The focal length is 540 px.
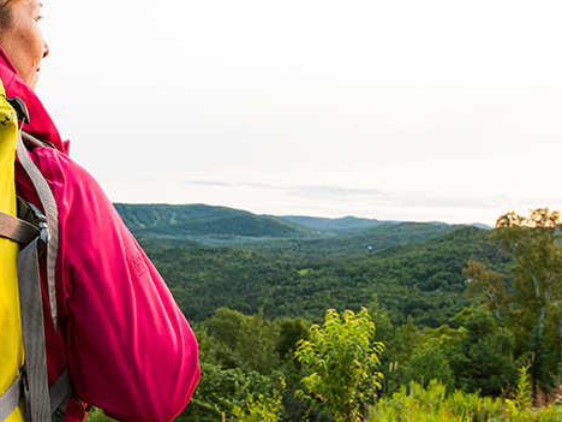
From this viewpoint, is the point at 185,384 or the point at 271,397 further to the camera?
the point at 271,397

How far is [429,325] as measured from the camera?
55011mm

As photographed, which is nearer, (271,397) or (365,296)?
(271,397)

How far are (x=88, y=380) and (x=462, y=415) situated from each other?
4479mm

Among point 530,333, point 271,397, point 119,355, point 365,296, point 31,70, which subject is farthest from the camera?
point 365,296

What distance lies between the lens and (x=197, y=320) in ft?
208

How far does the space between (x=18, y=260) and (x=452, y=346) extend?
120 feet

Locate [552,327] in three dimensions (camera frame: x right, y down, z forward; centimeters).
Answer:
(1772, 782, 3687)

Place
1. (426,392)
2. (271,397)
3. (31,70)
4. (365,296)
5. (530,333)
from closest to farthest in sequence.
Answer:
(31,70), (426,392), (271,397), (530,333), (365,296)

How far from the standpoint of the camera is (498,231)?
35623 millimetres

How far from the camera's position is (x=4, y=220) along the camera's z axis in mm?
812

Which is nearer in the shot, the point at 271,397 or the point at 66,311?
the point at 66,311

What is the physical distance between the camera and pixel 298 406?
28730 millimetres

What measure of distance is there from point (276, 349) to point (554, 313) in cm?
1938

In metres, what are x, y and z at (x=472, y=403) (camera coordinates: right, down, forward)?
(1.83, 1.88, 5.30)

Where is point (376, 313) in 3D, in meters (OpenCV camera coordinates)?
(6.58, 7.35, 38.60)

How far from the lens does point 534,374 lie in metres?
36.1

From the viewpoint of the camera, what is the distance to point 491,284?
134ft

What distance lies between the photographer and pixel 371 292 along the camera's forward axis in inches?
2785

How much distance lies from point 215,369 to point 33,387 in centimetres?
2742

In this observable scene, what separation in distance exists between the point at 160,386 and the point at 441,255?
276ft

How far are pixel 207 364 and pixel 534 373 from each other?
2268 centimetres

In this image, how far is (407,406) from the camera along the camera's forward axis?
4.78m
